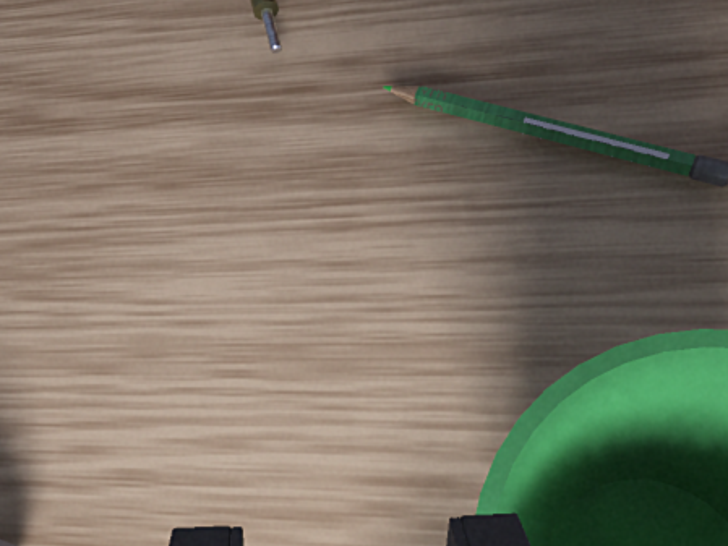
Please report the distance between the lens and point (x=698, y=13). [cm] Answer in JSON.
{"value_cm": 24.4}
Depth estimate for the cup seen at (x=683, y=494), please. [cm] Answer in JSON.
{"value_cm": 19.3}
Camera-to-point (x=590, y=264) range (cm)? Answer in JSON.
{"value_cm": 22.1}
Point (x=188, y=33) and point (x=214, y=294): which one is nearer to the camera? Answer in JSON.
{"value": "point (x=214, y=294)"}
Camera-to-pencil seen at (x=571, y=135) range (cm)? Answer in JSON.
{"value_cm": 22.9}
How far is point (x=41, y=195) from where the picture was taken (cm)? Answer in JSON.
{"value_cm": 26.1}
